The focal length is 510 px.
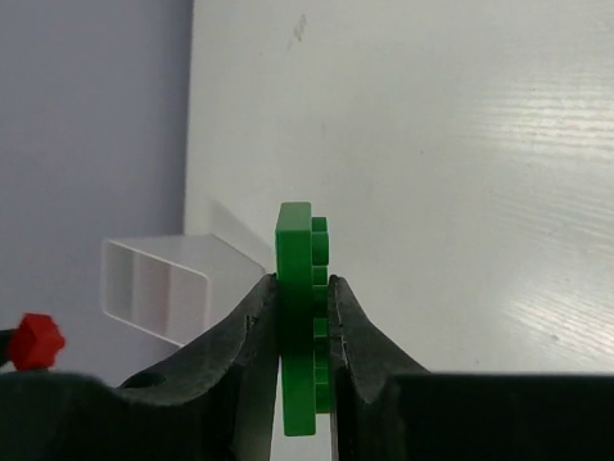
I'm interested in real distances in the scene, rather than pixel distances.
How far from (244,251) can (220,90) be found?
0.202 meters

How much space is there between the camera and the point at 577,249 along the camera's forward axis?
29.4cm

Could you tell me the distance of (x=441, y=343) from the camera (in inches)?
15.00

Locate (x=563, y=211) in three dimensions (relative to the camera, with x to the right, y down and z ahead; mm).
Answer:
(155, -12, 299)

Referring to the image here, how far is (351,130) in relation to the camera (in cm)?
44.4

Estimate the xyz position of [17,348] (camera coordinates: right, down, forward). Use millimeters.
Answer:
(-207, 85, 365)

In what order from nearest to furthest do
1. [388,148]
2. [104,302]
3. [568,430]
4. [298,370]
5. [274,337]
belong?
[568,430], [274,337], [298,370], [388,148], [104,302]

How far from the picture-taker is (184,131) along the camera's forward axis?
0.754 m

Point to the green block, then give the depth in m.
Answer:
(296, 293), 0.136 m

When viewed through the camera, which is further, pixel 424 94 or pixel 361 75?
pixel 361 75

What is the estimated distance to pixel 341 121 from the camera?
0.453 meters

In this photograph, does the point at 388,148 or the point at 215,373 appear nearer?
the point at 215,373

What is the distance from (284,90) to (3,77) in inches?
14.02

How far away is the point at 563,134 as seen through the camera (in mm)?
296

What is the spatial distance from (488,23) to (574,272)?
0.561 feet

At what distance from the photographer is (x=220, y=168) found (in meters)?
0.641

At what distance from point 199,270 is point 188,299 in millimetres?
55

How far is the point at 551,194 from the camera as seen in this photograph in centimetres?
30.4
